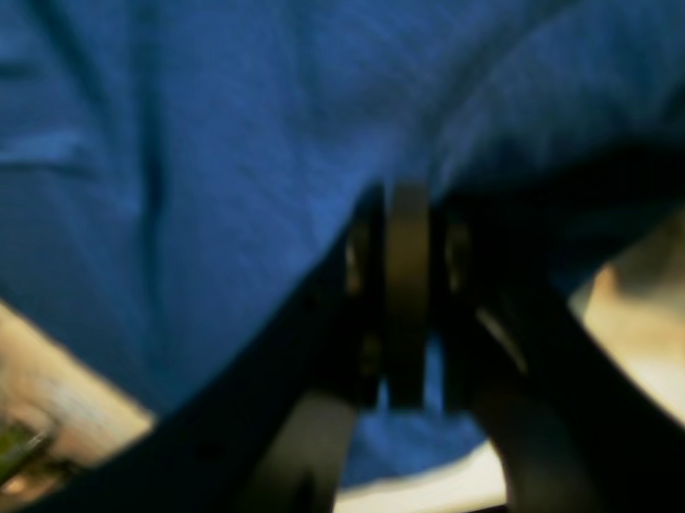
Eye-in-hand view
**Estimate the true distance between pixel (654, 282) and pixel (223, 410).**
Roughly 0.119 m in a straight line.

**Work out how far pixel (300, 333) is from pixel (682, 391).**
About 0.137 m apart.

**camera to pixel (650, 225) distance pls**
Approximately 0.115 m.

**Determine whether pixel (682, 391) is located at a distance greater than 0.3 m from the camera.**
No

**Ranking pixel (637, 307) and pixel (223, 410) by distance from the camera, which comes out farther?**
Pixel (637, 307) is deeper.

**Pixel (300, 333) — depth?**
Close to 0.079 m.

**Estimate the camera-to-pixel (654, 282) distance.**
0.133 m.

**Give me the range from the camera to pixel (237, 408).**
Somewhere near 0.066 m.

